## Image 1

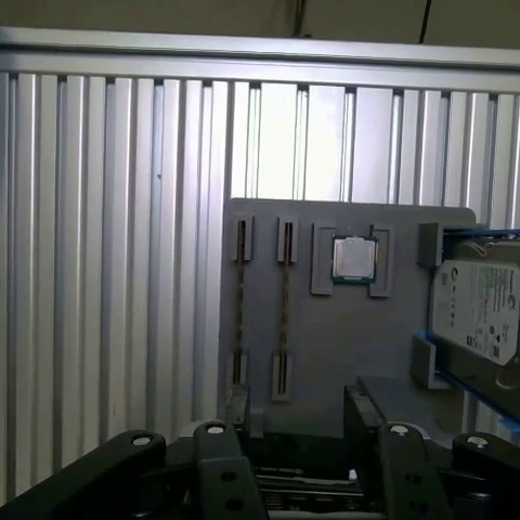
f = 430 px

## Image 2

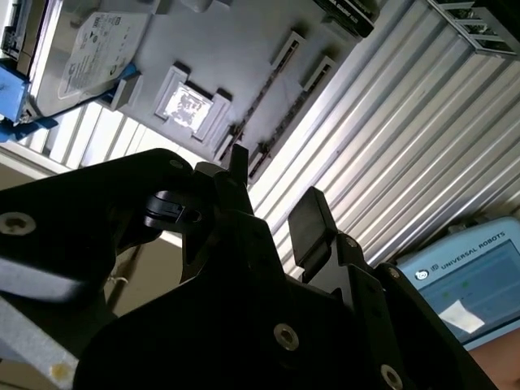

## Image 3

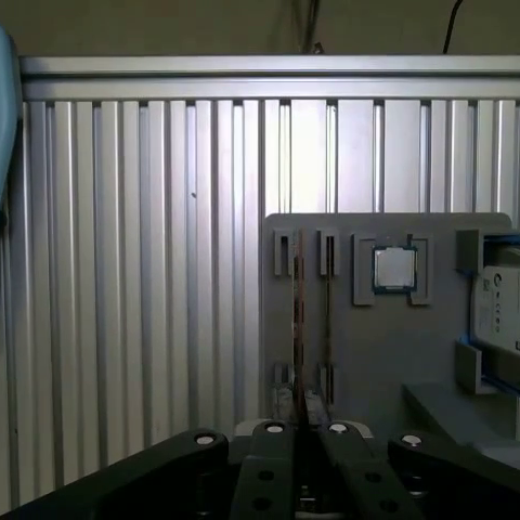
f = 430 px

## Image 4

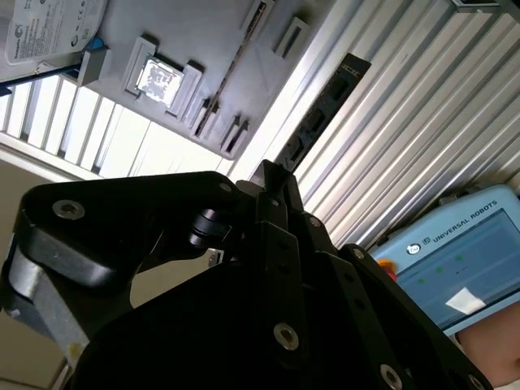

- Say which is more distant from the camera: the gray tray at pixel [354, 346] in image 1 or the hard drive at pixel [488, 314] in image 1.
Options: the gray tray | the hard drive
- the gray tray
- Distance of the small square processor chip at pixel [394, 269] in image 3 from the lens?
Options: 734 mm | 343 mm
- 343 mm
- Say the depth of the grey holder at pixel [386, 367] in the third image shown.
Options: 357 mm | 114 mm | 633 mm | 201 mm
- 357 mm
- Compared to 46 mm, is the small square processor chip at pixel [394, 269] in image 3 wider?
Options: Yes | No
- No
